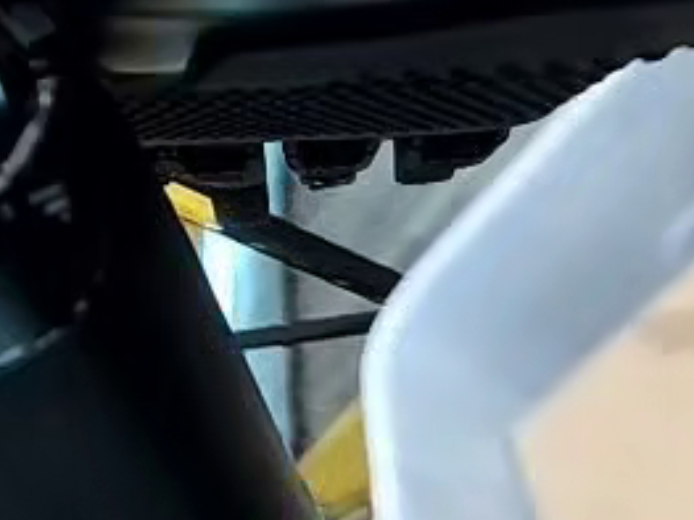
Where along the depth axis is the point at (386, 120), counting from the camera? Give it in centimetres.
8 centimetres.
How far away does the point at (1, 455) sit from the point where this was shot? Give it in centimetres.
6 centimetres.
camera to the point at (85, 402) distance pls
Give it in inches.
2 inches.
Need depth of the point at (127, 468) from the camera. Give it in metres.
0.06 metres.
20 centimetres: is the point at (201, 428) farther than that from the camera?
No.
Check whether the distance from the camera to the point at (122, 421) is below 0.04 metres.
No.
